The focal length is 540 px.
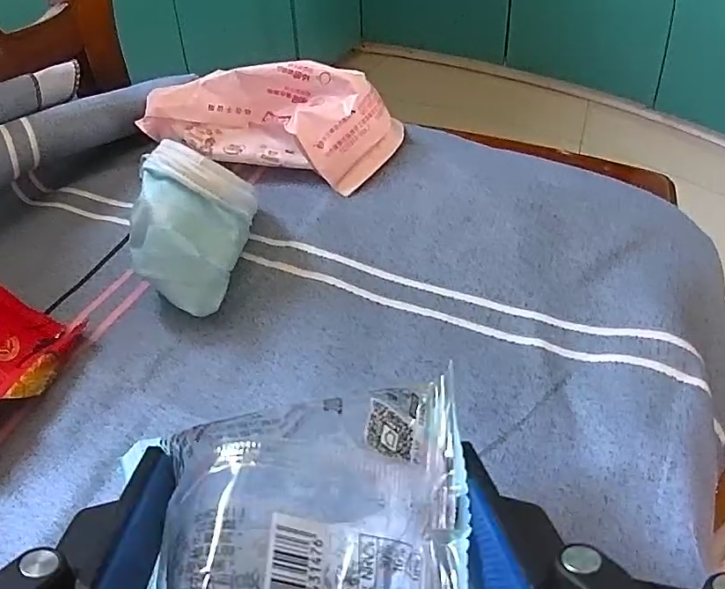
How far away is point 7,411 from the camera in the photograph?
17.7 centimetres

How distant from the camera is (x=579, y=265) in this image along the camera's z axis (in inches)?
8.47

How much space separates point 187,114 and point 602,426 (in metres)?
0.246

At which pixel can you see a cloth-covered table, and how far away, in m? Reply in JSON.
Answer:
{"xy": [497, 274], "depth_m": 0.217}

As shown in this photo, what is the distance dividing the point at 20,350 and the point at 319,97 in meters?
0.184

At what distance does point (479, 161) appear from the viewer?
0.875 ft

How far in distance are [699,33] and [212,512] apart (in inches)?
57.92

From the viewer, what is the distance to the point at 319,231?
244mm

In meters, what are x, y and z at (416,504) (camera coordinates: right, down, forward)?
(0.011, 0.040, 0.098)

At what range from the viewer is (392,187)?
0.848 feet

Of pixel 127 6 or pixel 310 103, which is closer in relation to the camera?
pixel 310 103

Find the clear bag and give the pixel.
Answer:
(321, 539)

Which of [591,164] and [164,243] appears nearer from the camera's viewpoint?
[164,243]

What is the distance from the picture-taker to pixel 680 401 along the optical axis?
162mm

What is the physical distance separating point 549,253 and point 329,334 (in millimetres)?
100

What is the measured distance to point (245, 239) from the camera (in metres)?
0.218

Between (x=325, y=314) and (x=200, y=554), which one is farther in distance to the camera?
(x=325, y=314)

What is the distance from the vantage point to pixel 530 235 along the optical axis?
0.752ft

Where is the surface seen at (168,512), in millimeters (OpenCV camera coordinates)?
(-39, 44, 98)
